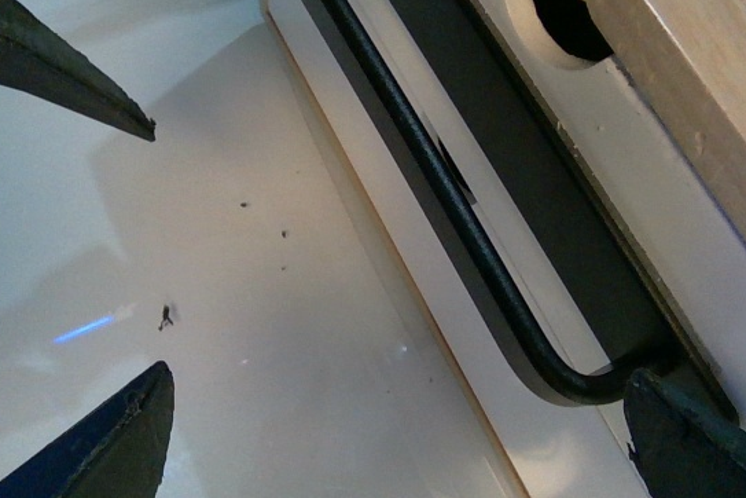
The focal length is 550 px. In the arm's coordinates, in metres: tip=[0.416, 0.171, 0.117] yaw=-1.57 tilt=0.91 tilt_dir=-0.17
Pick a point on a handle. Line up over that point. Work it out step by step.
Handle: at (463, 230)
Spot straight below the gripper: (282, 439)
Offset right in the picture ≈ 0.023 m
Offset up in the picture ≈ 0.041 m
Picture right, in the arm's axes = (cos(yaw), sin(yaw)) = (cos(-1.57), sin(-1.57)) = (0.001, -1.000)
Picture up, in the arm's axes = (-sin(yaw), cos(yaw)) = (1.000, 0.001)
Move = offset right × picture right + offset up × picture up = 0.023 × (0.001, -1.000) + 0.041 × (1.000, 0.001) = (0.041, -0.023) m
New position = tip + move = (0.416, 0.171) + (0.041, -0.023) = (0.457, 0.148) m
Length of the move = √(0.041² + (-0.023)²) = 0.047 m
Lined up before moving (within 0.02 m)? 0.047 ≥ 0.02, so no
